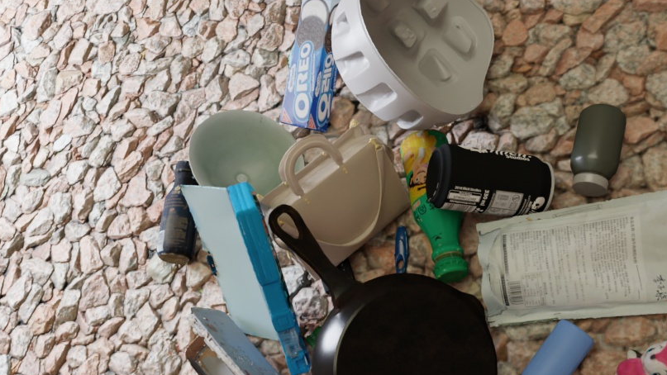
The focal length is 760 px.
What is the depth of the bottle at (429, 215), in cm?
100.5
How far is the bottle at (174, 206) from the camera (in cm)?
116.3
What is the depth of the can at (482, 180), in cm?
94.9
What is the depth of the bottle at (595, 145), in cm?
95.8
